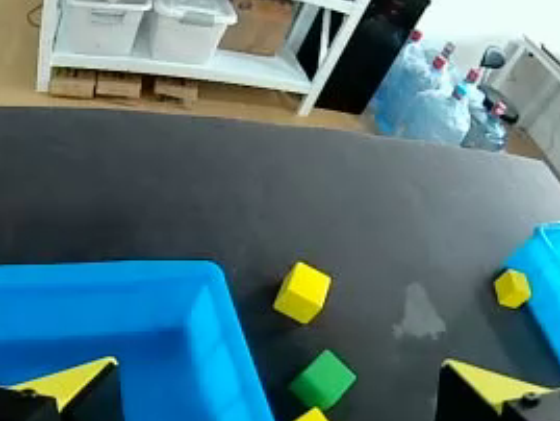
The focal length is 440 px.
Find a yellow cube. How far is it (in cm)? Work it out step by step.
Pixel: (302, 296)
Edges: (291, 318), (315, 269)
Span in pixels = sqrt((315 - 291)^2 + (318 - 269)^2) = 55 px
True span ≈ 4.2 cm
Distance = focal length * true span / span in pixels = 440 * 4.2 / 55 = 33.6 cm
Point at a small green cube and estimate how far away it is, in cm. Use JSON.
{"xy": [325, 380], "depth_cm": 27.8}
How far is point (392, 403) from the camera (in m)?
0.315
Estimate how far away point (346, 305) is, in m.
0.365
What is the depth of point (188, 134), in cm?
42.9
